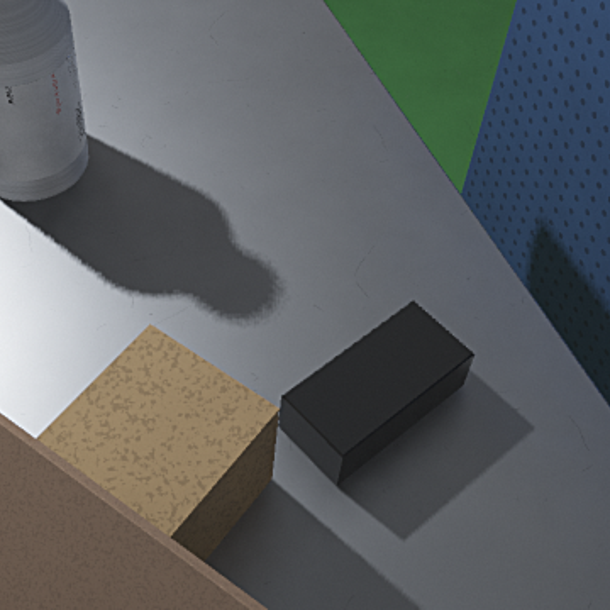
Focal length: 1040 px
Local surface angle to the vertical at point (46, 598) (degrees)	46 deg
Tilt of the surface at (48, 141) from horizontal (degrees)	90 deg
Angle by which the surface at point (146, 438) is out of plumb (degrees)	90 deg
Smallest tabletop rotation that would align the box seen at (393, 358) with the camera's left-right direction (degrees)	42 deg
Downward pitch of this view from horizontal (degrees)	54 deg
